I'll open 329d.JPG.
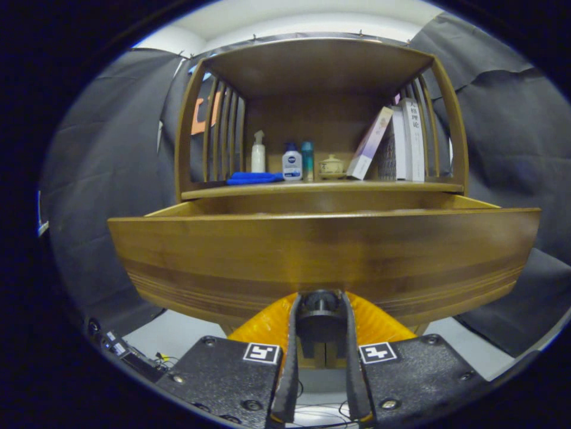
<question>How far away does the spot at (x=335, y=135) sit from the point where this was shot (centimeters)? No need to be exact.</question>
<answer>59 cm</answer>
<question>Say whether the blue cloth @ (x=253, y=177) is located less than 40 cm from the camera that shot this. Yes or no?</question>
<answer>no</answer>
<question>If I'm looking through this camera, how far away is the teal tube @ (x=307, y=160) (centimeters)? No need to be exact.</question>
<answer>60 cm</answer>
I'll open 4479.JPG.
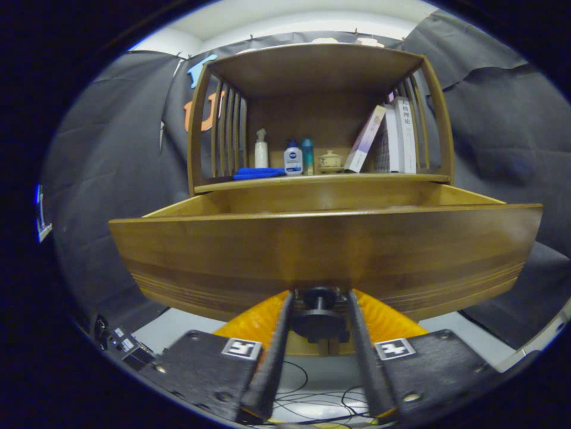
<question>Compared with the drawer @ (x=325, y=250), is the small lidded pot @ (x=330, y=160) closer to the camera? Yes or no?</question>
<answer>no</answer>
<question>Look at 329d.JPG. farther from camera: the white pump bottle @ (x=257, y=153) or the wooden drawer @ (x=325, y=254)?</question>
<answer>the white pump bottle</answer>
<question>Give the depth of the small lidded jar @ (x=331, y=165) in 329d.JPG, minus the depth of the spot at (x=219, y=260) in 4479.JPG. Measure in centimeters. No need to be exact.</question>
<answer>40 cm</answer>
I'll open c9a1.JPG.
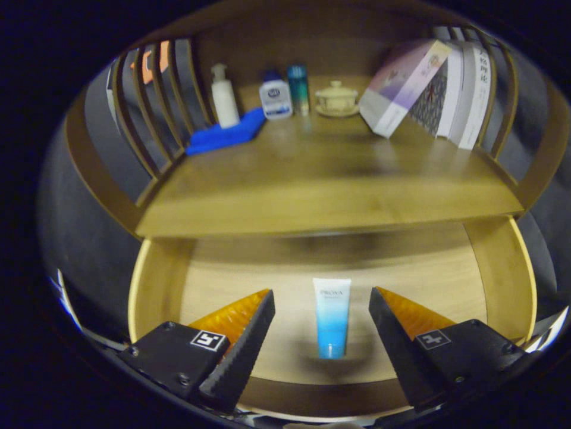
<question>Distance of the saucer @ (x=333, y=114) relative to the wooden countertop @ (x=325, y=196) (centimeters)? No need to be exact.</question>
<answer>27 cm</answer>
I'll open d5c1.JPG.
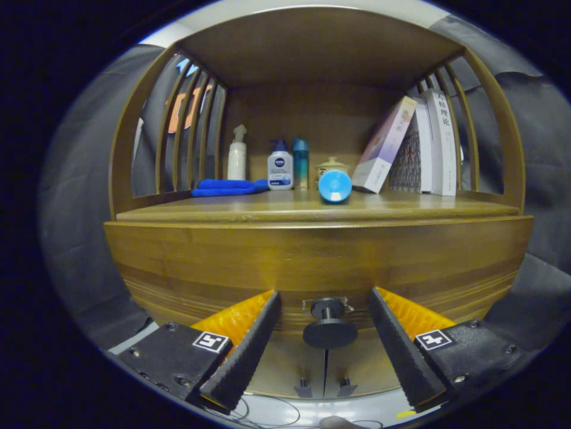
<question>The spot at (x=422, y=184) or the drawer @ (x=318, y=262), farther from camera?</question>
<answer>the spot at (x=422, y=184)</answer>
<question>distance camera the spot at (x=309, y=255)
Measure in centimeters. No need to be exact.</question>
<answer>14 cm</answer>
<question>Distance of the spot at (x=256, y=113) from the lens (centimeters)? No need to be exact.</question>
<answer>53 cm</answer>
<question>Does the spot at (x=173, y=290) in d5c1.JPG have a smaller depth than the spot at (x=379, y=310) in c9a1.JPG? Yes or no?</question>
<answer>no</answer>
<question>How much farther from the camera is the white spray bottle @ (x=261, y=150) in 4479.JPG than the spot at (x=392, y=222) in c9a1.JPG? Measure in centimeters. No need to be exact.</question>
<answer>53 cm</answer>
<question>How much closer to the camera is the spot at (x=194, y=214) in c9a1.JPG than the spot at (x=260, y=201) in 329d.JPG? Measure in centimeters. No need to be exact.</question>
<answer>16 cm</answer>
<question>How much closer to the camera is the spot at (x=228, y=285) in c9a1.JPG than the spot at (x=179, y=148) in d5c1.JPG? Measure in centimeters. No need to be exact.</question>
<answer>8 cm</answer>
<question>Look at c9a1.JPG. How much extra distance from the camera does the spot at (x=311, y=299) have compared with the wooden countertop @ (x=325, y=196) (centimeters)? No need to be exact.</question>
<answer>8 cm</answer>
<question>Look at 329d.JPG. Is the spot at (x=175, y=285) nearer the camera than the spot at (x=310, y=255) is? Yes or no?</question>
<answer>no</answer>
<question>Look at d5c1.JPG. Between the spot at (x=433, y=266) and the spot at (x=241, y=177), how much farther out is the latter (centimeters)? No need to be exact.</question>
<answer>40 cm</answer>
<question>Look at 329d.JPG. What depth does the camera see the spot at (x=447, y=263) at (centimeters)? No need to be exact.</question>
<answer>12 cm</answer>
